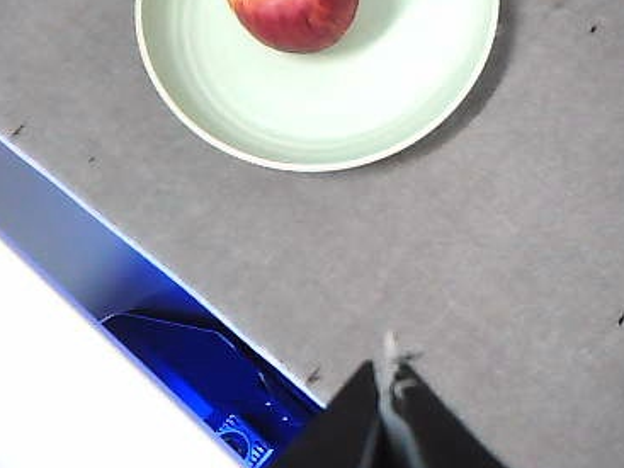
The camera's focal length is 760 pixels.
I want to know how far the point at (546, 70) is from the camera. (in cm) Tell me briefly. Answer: The point at (546, 70) appears at a camera distance of 42.0cm.
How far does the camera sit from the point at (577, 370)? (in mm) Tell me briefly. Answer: The z-distance from the camera to the point at (577, 370) is 381mm.
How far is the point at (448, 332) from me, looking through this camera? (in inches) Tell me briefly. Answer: The distance from the camera to the point at (448, 332) is 15.5in.
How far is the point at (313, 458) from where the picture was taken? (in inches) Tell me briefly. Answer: From where the picture was taken, the point at (313, 458) is about 3.7in away.
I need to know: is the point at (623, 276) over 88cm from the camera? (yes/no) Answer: no
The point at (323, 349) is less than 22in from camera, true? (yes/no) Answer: yes
